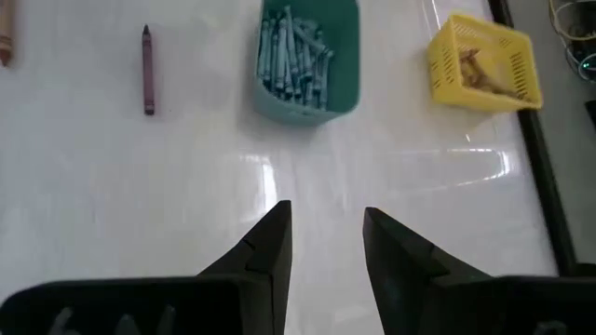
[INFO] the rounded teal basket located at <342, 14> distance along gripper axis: 28.6 cm.
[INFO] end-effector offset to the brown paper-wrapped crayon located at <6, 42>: 25.3 cm to the left / 6.8 cm up / 16.9 cm forward.
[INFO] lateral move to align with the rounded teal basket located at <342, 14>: 3.5 cm to the right.
